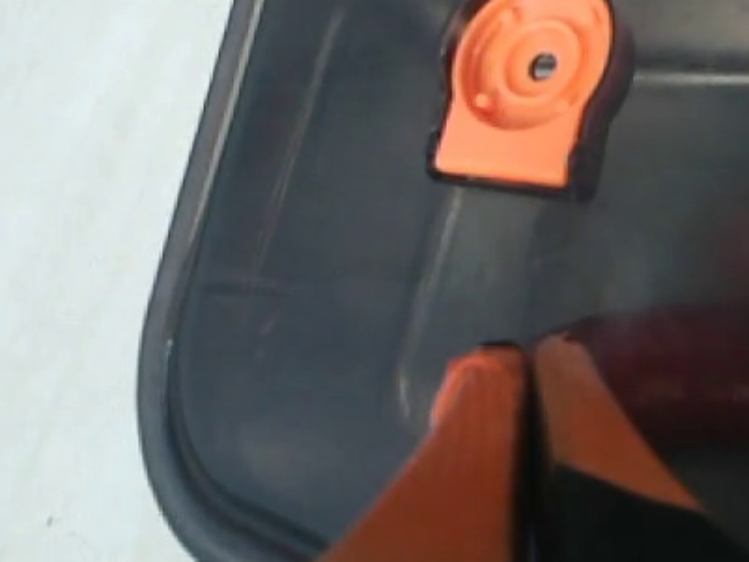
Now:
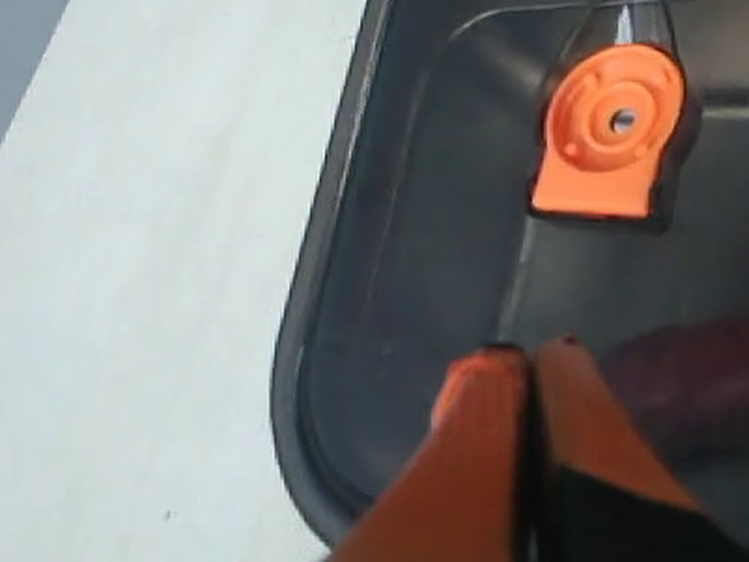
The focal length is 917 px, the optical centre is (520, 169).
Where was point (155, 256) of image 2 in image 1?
[50, 234]
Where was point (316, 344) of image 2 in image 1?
[187, 332]
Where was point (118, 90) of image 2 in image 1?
[20, 53]
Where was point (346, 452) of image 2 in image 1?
[212, 459]
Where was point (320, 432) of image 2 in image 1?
[183, 435]
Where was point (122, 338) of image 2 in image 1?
[9, 324]
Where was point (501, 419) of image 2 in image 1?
on the gripper
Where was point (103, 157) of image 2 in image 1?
[0, 125]
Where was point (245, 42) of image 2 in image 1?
[157, 1]
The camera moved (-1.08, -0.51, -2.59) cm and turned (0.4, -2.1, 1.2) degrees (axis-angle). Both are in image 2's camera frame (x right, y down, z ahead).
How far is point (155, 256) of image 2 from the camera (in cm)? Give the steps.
In image 1: (50, 234)
Lens distortion: small
Corrected for the turn = (50, 234) rotated by (-0.4, 2.1, -1.2) degrees = (93, 249)
Parallax in x = 93 - 155 = -62 px
Pixels from centre = 93 - 520 = -427 px
Depth = (focal length · move right - pixels from centre · move ahead) / parallax = (917 · (-1.08) - (-427) · (-2.59)) / (-62) = (-990.36 - 1105.93) / (-62) = -2096.29 / (-62) = 33.8 cm
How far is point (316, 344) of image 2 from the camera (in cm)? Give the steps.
In image 1: (187, 332)
Lens distortion: small
Corrected for the turn = (187, 332) rotated by (-0.4, 2.1, -1.2) degrees = (228, 343)
Parallax in x = 228 - 316 = -88 px
Pixels from centre = 228 - 520 = -292 px
Depth = (focal length · move right - pixels from centre · move ahead) / parallax = (917 · (-1.08) - (-292) · (-2.59)) / (-88) = (-990.36 - 756.28) / (-88) = -1746.64 / (-88) = 19.8 cm
